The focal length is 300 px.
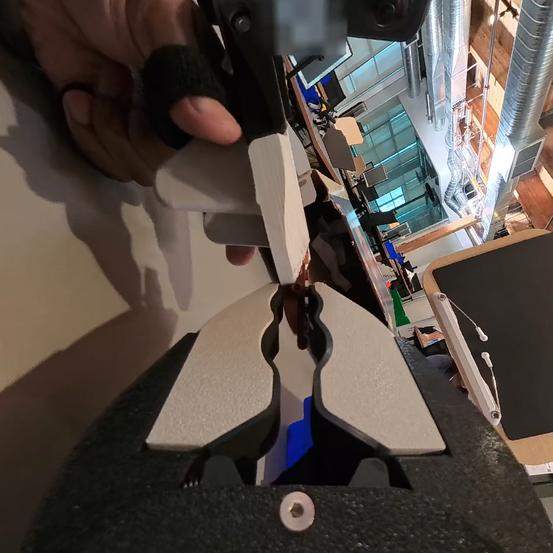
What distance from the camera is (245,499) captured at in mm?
48

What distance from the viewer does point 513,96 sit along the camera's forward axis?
10.531 ft

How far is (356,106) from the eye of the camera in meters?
3.434

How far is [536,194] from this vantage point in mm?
4543

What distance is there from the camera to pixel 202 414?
0.068 metres

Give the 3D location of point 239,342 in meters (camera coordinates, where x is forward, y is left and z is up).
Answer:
(0.091, 0.011, -0.021)

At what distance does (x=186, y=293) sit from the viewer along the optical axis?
0.199 meters

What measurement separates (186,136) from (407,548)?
0.148m

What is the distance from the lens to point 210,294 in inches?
8.67

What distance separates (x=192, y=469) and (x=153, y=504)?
0.035 feet

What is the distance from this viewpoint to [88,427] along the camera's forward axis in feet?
0.384

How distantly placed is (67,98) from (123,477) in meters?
0.175

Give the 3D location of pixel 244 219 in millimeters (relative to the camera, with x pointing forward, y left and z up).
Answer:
(175, 17, 31)

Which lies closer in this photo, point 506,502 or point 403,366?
point 506,502

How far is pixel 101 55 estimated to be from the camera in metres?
0.156

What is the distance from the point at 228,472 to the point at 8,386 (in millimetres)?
95

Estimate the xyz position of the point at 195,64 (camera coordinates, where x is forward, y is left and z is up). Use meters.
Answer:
(0.123, 0.029, 0.078)

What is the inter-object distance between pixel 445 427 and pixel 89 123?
197 mm

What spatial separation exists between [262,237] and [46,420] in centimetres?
12.2

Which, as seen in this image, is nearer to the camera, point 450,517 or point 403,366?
point 450,517
